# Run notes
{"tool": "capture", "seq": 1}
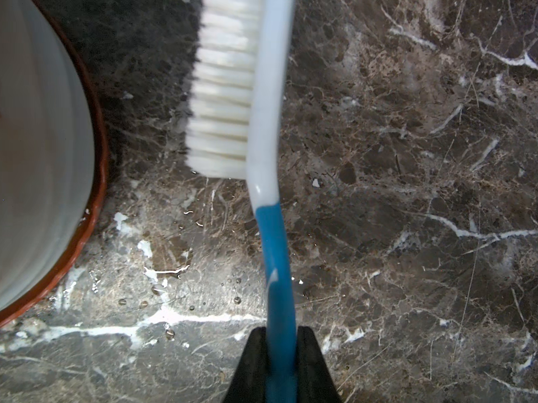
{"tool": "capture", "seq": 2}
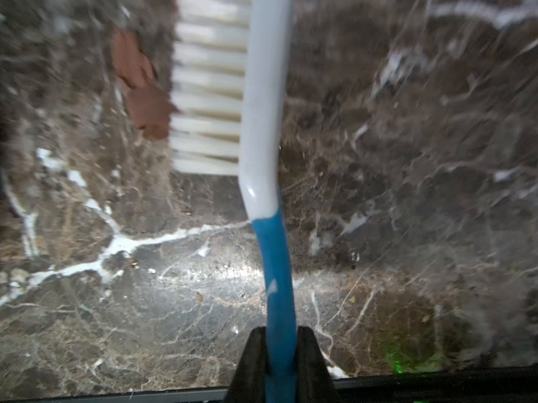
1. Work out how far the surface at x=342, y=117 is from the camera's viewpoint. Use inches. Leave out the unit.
5.5
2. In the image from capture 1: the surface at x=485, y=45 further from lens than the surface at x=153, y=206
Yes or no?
Yes.
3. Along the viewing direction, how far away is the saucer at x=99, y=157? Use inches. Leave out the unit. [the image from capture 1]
6.0
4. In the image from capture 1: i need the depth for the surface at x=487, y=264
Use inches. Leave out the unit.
8.6
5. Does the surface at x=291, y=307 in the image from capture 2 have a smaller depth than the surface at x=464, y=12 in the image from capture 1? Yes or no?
Yes.
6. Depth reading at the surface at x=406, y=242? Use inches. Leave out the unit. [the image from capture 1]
7.9
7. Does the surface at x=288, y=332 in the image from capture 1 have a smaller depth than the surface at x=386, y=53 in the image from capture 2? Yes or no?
Yes.
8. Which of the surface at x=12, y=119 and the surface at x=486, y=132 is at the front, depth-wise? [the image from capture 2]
surface at x=486, y=132
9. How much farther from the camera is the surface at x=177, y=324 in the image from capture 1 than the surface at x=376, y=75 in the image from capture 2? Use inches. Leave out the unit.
1.4
